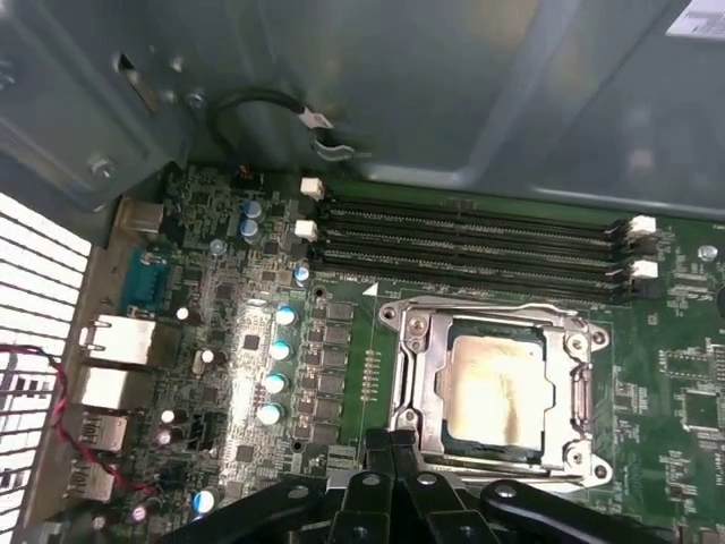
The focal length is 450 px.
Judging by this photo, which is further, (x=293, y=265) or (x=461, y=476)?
(x=293, y=265)

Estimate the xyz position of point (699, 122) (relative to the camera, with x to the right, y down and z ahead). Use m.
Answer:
(0.115, -0.052, 0.151)

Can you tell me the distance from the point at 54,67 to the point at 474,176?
160 mm

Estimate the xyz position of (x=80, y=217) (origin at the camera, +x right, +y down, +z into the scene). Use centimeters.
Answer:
(-10.1, -2.2, 16.1)

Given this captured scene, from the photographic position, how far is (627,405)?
193 millimetres

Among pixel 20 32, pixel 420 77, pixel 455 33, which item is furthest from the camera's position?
pixel 420 77

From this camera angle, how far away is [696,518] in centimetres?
18.2

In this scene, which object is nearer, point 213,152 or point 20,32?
point 20,32

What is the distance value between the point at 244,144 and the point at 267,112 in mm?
28

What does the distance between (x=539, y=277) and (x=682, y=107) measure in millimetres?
85

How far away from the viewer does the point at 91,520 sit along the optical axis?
17.1cm

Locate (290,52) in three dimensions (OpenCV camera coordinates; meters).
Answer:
(-0.022, -0.073, 0.145)

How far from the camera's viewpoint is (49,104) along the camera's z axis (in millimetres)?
117

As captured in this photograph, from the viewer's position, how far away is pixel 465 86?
15.1cm

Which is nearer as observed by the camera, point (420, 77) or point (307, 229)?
point (420, 77)

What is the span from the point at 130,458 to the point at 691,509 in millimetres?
230

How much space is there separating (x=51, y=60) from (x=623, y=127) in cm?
17.7

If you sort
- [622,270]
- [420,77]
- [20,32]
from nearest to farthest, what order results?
[20,32] < [420,77] < [622,270]

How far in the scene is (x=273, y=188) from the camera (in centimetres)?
21.6

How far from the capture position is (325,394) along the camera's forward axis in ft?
0.626

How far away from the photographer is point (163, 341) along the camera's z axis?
18.1 cm

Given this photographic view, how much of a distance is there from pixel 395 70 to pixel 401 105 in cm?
1.9

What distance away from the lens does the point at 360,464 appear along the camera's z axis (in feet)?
0.610
